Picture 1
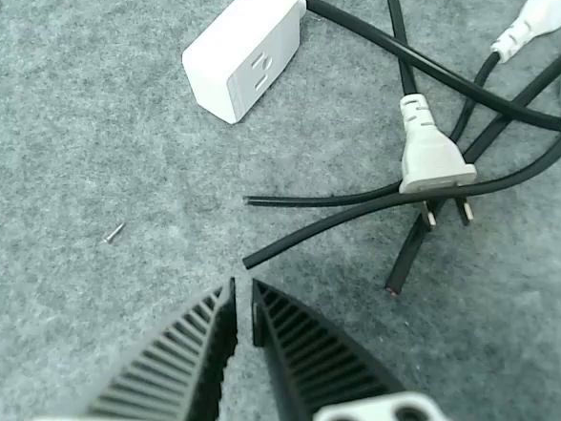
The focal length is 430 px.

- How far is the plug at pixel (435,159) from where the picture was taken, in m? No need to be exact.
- 0.13 metres.
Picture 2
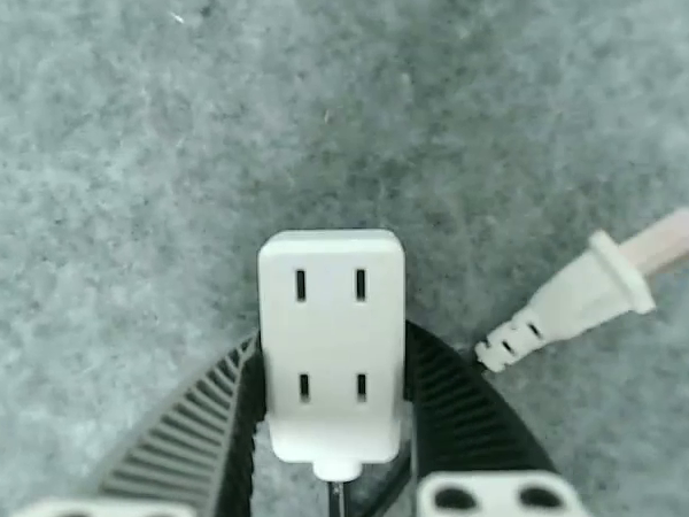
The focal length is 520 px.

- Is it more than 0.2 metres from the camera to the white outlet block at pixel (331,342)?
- No.
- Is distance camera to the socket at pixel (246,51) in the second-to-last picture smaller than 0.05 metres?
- No.
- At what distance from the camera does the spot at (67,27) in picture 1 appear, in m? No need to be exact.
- 0.16 metres.
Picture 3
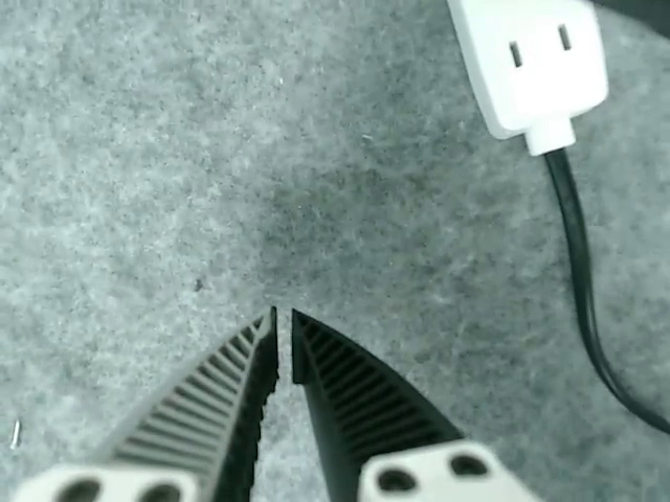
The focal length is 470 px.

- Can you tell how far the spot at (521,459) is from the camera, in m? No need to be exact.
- 0.13 metres.
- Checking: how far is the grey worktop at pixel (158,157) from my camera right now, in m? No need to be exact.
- 0.13 metres.
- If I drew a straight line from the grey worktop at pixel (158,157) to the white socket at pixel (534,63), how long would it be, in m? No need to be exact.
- 0.10 metres.
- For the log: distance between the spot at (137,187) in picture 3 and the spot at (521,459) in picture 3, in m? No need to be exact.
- 0.13 metres.
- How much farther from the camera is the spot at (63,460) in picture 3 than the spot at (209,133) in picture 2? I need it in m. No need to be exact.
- 0.04 metres.
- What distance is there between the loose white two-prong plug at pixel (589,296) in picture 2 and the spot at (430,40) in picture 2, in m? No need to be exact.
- 0.06 metres.
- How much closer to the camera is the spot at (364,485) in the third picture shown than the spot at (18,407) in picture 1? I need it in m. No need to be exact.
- 0.05 metres.
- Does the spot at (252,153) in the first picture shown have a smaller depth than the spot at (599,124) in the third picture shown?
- No.
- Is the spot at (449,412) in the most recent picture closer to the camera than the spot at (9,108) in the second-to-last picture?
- No.
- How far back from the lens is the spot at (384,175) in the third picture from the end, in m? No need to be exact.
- 0.14 metres.
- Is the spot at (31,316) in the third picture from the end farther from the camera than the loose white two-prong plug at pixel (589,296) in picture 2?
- Yes.
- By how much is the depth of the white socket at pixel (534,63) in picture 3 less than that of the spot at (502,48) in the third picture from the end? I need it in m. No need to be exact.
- 0.03 metres.
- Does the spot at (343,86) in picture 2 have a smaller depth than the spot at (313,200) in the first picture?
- Yes.
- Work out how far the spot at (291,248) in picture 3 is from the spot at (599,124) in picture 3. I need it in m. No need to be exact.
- 0.08 metres.
